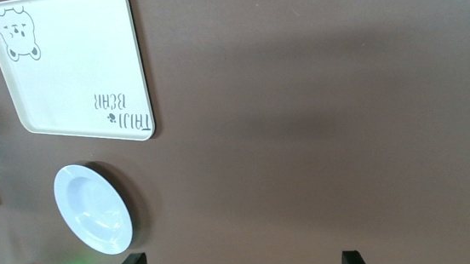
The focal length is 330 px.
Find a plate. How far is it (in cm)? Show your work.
Location: (92, 208)
Edge pixels: (64, 167), (121, 252)
Apparent size = √((121 − 64)² + (252 − 167)²) = 102 px
Actual size ≈ 21.6 cm
Depth = focal length × actual size ÷ apparent size = 330 × 21.6 ÷ 102 = 69.9 cm
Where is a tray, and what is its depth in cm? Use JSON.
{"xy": [65, 46], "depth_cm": 60.5}
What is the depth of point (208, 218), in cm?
62.0
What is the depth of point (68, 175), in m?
0.695
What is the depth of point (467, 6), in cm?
35.3
